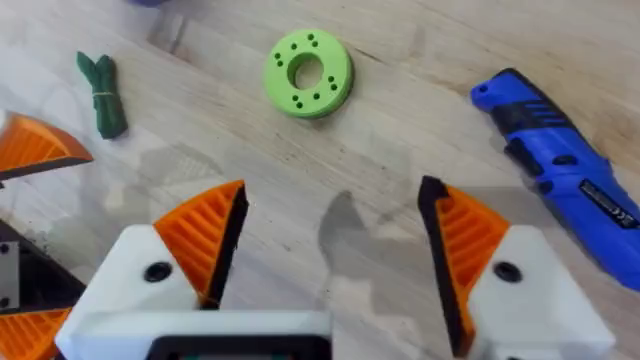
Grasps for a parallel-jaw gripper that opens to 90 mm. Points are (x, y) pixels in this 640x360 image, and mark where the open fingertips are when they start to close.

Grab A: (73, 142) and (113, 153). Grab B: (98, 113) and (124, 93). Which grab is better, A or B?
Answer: B

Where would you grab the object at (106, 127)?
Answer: [[86, 82], [127, 90]]

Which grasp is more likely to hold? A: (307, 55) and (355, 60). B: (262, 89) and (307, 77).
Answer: B

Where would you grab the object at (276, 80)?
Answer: [[312, 75], [349, 39]]

